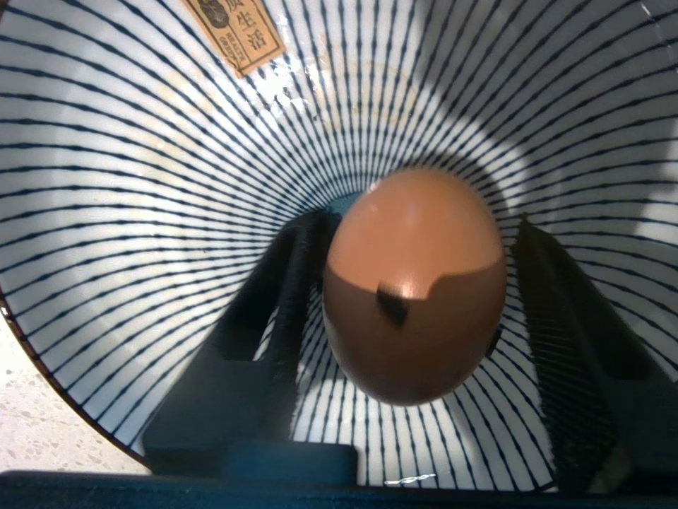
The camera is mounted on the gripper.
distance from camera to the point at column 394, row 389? I'd estimate 4.0 in.
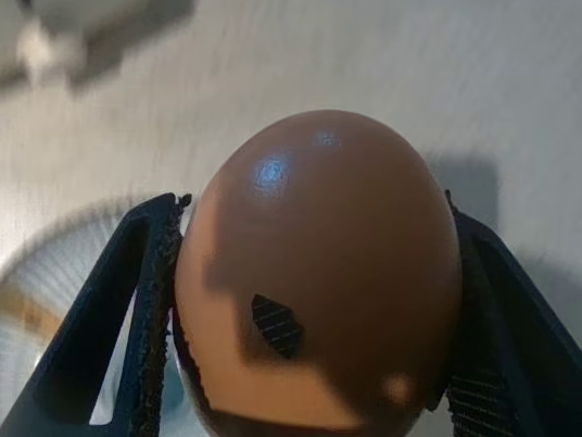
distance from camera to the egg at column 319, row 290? I'd estimate 3.8 in.
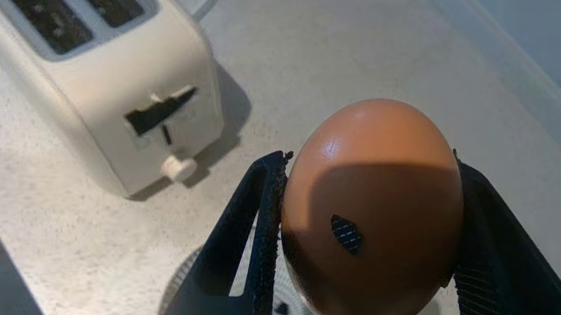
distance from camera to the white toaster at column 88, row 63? I'd estimate 12.7 in.
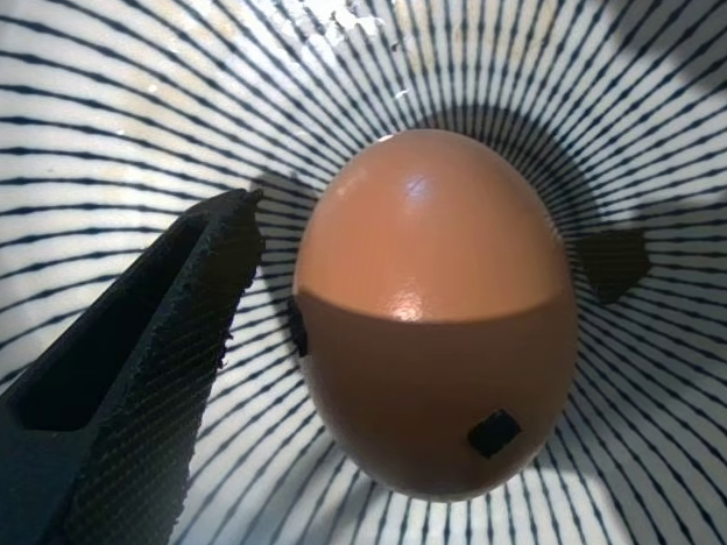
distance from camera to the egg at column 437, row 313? I'd estimate 3.9 in.
